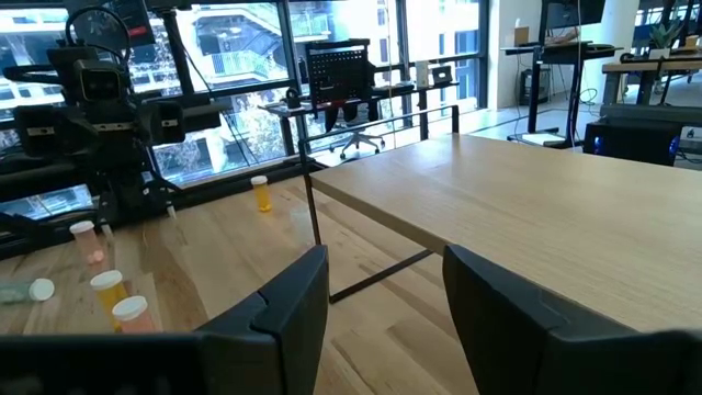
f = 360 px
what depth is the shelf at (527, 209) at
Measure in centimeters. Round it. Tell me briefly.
Along the camera's viewing axis, the shelf at (527, 209) is 22 centimeters out.
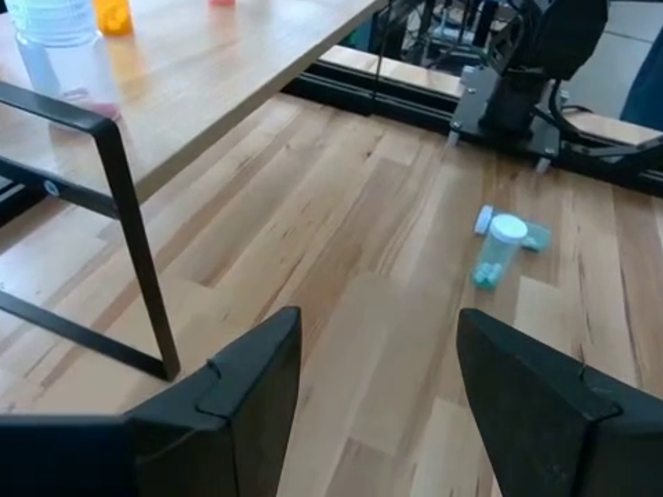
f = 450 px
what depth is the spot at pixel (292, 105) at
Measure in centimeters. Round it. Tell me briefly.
Along the camera's viewing axis, the spot at pixel (292, 105) is 57 centimeters out.
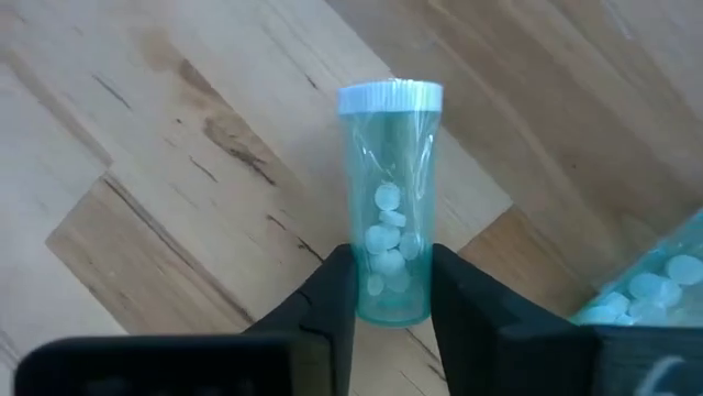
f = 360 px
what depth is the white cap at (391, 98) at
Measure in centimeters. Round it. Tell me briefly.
Along the camera's viewing axis, the white cap at (391, 98) is 9 centimeters out.
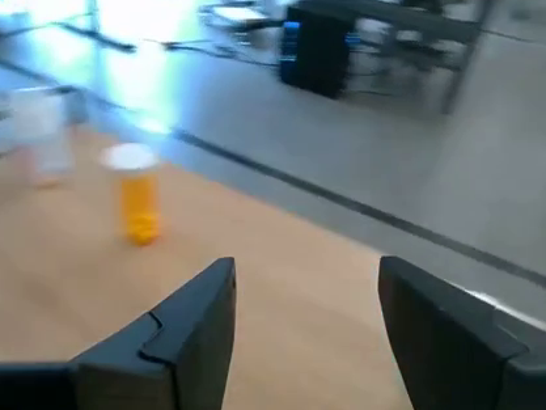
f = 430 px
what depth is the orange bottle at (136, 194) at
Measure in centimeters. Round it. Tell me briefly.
Along the camera's viewing axis, the orange bottle at (136, 194) is 24 centimeters out.
